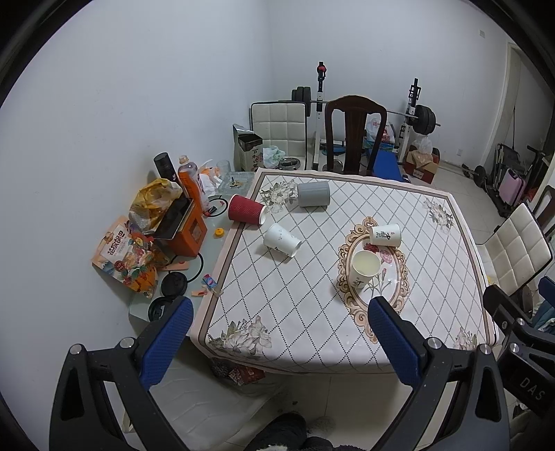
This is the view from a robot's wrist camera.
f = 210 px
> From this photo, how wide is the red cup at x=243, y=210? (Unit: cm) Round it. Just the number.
7
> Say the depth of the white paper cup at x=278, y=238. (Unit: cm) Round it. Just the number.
58
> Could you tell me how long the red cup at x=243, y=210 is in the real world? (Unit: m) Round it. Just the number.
0.12
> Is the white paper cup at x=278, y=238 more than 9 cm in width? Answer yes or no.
no
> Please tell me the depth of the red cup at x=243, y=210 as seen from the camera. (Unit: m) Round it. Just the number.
0.65
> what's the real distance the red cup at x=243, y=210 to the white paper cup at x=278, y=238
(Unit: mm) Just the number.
156
